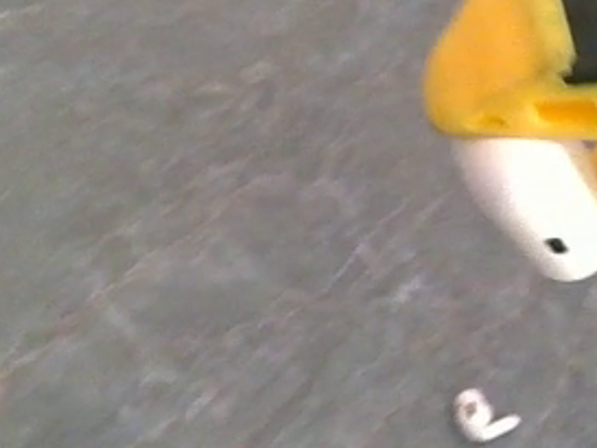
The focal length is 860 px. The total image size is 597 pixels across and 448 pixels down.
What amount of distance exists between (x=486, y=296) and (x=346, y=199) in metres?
0.09

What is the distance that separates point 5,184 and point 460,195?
0.25 m

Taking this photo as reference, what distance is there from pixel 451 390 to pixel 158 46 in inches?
9.41

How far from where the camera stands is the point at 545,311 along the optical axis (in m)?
0.46

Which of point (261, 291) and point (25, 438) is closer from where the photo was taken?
point (25, 438)

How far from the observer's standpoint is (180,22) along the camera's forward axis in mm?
493

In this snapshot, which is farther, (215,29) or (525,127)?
(215,29)

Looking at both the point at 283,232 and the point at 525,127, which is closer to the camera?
the point at 525,127

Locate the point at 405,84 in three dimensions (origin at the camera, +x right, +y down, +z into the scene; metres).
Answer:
(0.068, -0.088, 0.544)

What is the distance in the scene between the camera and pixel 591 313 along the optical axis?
0.47 m

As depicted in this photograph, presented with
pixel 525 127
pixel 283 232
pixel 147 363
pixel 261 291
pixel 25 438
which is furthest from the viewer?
pixel 283 232

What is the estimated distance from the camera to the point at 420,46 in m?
0.58

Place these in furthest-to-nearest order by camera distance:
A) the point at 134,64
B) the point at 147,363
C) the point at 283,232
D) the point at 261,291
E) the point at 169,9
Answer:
the point at 169,9
the point at 134,64
the point at 283,232
the point at 261,291
the point at 147,363

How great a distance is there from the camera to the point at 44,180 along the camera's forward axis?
0.38m

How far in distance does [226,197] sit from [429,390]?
0.13 metres

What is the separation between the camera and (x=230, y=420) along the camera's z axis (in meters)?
0.34

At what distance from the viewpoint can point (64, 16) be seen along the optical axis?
458 millimetres

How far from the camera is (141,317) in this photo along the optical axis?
357 mm

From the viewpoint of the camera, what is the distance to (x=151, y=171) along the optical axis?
1.352 ft

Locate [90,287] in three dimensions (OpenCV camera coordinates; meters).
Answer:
(-0.085, 0.026, 0.358)

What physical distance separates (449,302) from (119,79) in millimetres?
202

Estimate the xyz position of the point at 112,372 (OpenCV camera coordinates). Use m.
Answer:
(-0.072, 0.058, 0.336)

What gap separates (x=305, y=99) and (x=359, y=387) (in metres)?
0.18
